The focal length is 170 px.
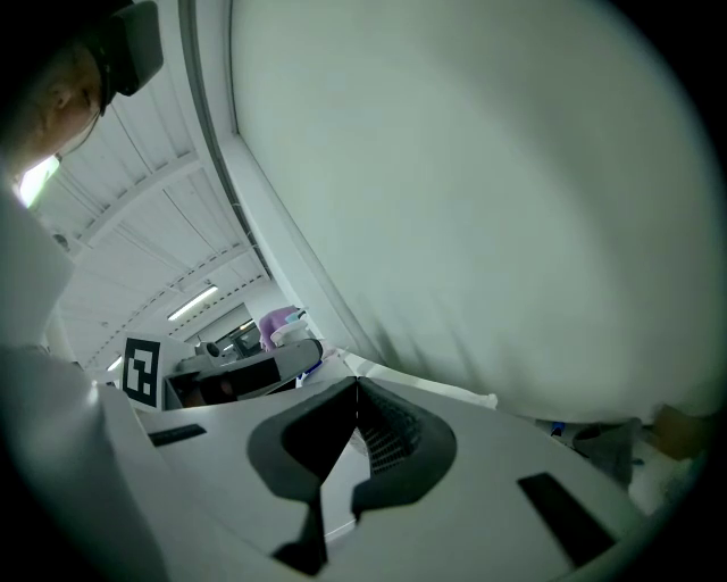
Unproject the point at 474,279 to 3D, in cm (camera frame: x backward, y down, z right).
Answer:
(-25.9, -2.9, 19.1)

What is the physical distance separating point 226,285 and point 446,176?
482.5 centimetres

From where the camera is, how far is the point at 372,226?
1.297ft

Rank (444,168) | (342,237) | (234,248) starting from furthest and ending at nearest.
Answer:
(234,248)
(342,237)
(444,168)

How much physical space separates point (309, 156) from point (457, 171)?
1.469 feet

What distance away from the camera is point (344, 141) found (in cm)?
30.0

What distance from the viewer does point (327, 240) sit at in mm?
639

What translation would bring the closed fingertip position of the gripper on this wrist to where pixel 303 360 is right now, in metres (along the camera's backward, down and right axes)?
(-0.026, 0.000, -0.039)

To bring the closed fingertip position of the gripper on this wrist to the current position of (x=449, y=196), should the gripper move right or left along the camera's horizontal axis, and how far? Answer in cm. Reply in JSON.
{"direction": "right", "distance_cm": 13.9}

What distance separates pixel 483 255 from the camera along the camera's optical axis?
0.225 meters

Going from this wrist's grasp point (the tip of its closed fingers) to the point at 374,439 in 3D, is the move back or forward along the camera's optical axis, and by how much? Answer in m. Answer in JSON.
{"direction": "back", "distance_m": 0.021}

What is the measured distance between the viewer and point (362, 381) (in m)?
0.100

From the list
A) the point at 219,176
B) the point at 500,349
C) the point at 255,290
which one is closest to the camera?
the point at 500,349

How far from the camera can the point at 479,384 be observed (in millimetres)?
364

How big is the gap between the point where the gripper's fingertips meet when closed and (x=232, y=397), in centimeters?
9.9

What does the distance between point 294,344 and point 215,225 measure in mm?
2962

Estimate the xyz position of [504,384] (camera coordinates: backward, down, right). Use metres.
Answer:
(-0.294, 0.199, 0.324)

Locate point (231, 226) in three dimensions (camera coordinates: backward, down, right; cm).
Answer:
(-221.6, -109.3, -202.8)

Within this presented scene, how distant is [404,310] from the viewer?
0.475 metres

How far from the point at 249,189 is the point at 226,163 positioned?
1.232ft

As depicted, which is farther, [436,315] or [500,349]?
[436,315]

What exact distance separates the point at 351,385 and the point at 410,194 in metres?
0.303

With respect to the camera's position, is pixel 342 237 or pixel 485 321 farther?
pixel 342 237

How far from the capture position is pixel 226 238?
2.354 metres

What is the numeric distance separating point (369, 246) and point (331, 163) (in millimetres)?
242

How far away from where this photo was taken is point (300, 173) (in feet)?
1.711

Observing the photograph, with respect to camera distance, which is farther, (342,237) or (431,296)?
(342,237)
